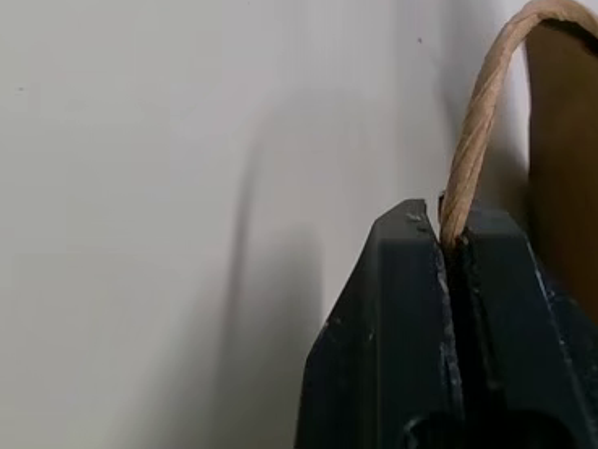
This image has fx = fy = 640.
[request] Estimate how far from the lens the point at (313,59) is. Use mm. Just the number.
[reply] 139
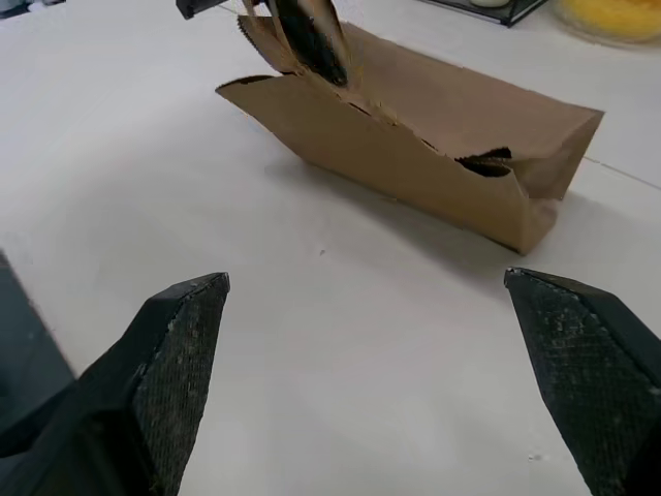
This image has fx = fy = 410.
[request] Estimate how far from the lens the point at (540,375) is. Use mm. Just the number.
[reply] 86
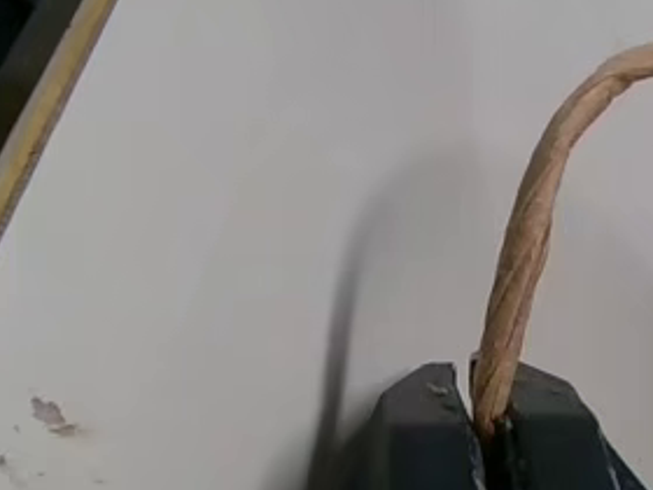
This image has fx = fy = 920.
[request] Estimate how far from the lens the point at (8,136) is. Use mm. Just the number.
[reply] 79
